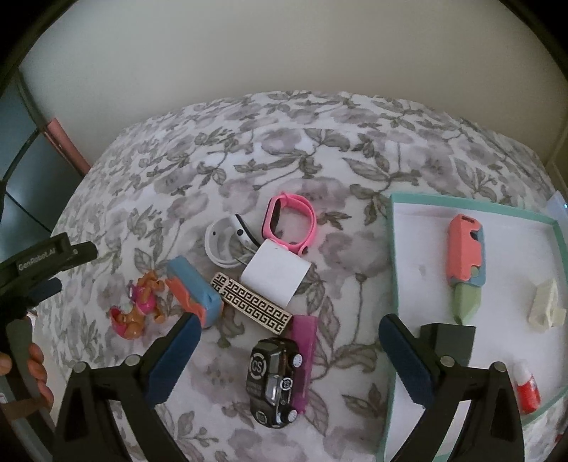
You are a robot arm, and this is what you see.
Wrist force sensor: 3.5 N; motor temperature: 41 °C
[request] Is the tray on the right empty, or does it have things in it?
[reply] The tray has several small objects in it.
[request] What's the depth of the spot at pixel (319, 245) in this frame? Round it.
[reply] Estimated at 20 cm.
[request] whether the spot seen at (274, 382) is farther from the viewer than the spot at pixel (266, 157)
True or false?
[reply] false
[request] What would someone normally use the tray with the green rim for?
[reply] It is normally used for holding or carrying small items.
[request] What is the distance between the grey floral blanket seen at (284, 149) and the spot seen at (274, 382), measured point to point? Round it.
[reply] My estimate is 26 cm.
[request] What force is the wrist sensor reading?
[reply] 3.5 N
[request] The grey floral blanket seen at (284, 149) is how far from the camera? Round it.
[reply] That's 27 cm.
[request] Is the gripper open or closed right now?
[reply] It is open.
